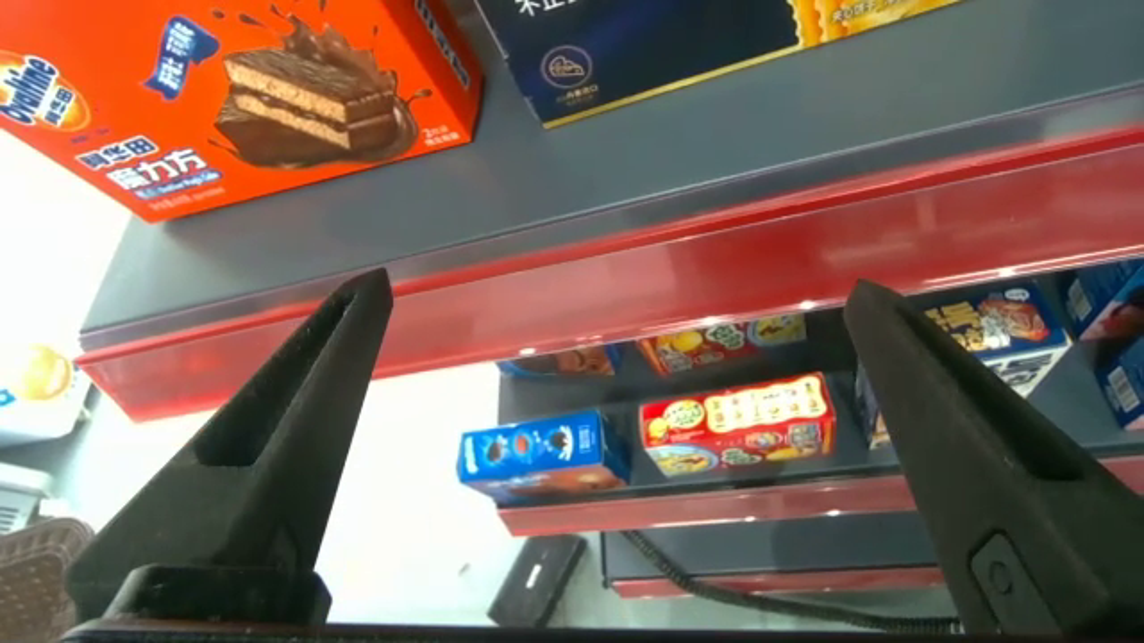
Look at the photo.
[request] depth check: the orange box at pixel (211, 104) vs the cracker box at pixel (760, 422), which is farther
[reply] the cracker box
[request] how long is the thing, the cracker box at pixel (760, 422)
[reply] 14.9 cm
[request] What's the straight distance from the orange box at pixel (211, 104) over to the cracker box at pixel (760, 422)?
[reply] 40.5 cm
